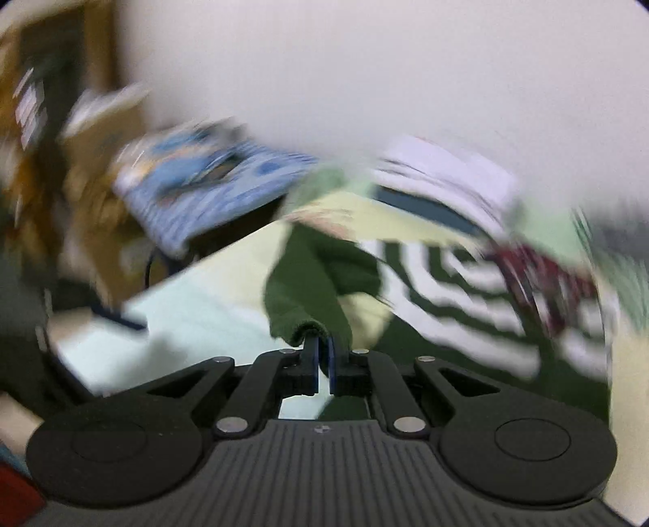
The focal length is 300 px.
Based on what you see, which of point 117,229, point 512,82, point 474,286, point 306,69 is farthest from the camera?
point 117,229

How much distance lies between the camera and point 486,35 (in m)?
0.408

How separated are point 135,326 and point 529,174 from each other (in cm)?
70.7

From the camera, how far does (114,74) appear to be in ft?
5.035

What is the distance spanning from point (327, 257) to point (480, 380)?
290 mm

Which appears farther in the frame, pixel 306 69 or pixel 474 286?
pixel 306 69

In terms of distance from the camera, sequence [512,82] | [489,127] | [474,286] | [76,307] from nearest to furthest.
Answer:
1. [76,307]
2. [474,286]
3. [512,82]
4. [489,127]

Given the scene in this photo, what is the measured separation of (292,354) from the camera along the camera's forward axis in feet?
0.309

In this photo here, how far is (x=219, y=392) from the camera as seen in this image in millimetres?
71

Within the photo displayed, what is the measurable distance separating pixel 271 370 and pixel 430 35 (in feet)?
2.287

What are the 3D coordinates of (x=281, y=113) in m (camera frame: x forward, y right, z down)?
(0.851, -0.134, -0.468)

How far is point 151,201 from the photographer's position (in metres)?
0.586

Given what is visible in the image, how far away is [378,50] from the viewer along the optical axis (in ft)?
1.875

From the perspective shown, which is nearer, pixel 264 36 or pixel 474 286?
pixel 474 286

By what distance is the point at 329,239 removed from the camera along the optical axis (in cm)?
36.4

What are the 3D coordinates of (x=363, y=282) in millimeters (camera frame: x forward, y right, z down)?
(334, 43, 20)

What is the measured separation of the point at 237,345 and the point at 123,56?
2.271m

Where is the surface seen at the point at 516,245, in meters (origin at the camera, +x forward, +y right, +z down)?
(0.379, 0.281, -0.028)

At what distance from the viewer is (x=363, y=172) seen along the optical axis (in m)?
0.786

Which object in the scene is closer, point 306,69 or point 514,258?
point 514,258

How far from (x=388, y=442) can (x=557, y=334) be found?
1.117 ft

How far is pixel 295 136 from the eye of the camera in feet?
2.839

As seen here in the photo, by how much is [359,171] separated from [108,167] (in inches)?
37.96
